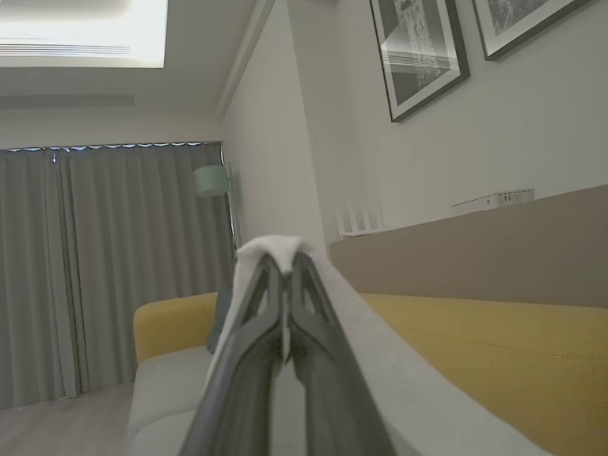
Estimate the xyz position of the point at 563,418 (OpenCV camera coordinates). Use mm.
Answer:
(352, 259, 529)

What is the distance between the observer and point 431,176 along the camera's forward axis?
5.064 feet

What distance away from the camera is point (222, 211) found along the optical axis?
370.8 cm

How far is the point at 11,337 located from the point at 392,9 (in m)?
3.49

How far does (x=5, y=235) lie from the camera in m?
3.00

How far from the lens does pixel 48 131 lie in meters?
3.23

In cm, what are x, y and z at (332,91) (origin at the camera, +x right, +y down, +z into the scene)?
(14.6, -70.2, 200.2)

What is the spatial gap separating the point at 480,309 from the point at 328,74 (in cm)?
157.1

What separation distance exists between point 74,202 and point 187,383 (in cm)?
235.7

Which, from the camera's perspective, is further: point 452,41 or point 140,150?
point 140,150

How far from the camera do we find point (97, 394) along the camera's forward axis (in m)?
2.91

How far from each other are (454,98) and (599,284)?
85.9cm

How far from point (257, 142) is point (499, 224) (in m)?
2.01

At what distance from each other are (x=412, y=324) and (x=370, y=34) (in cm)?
148.7

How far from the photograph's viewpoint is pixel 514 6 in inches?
43.64

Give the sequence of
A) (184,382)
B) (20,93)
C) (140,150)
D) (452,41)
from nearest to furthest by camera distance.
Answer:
1. (452,41)
2. (184,382)
3. (20,93)
4. (140,150)

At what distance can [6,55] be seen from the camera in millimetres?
2366

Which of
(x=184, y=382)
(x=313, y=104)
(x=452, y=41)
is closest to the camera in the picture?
(x=452, y=41)

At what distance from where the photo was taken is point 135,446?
3.701ft

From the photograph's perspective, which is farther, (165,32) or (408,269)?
(165,32)

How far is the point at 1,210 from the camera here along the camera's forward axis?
302.1 centimetres

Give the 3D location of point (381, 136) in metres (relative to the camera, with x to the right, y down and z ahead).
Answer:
(0.362, -0.427, 1.833)
